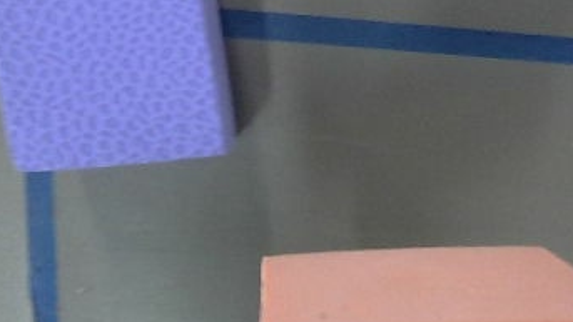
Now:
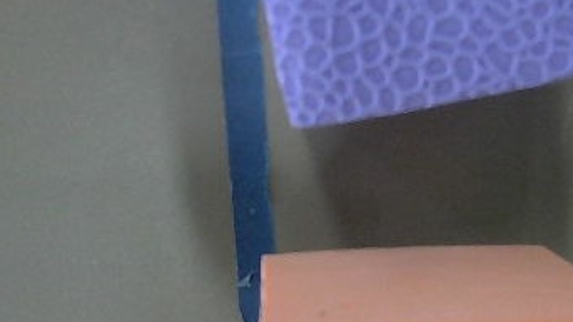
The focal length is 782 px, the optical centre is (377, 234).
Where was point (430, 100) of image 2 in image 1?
[99, 164]
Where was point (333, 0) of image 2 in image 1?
[41, 101]
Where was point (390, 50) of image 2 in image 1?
[75, 133]
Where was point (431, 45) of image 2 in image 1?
[101, 132]
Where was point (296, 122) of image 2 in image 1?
[17, 169]
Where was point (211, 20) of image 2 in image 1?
hidden
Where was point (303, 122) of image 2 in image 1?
[21, 169]
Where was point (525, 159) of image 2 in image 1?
[239, 206]
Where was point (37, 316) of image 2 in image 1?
out of view
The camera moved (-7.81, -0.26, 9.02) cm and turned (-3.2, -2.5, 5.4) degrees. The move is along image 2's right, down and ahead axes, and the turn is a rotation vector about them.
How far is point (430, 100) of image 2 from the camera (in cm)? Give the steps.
Match in image 1: (99, 164)
Lens distortion: small
With the camera's turn undone = (99, 164) rotated by (3.2, 2.5, -5.4) degrees = (128, 146)
Disparity in x = 128 - 430 = -302 px
Pixels from centre = 128 - 377 = -249 px
Depth = (focal length · move right - pixels from centre · move ahead) / disparity = (782 · (-7.81) - (-249) · 9.02) / (-302) = (-6107.42 - (-2245.98)) / (-302) = -3861.44 / (-302) = 12.8 cm
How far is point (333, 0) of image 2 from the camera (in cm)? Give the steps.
Match in image 1: (41, 101)
Lens distortion: small
With the camera's turn undone = (41, 101) rotated by (3.2, 2.5, -5.4) degrees = (65, 89)
Disparity in x = 65 - 333 = -268 px
Pixels from centre = 65 - 377 = -312 px
Depth = (focal length · move right - pixels from centre · move ahead) / disparity = (782 · (-7.81) - (-312) · 9.02) / (-268) = (-6107.42 - (-2814.24)) / (-268) = -3293.18 / (-268) = 12.3 cm
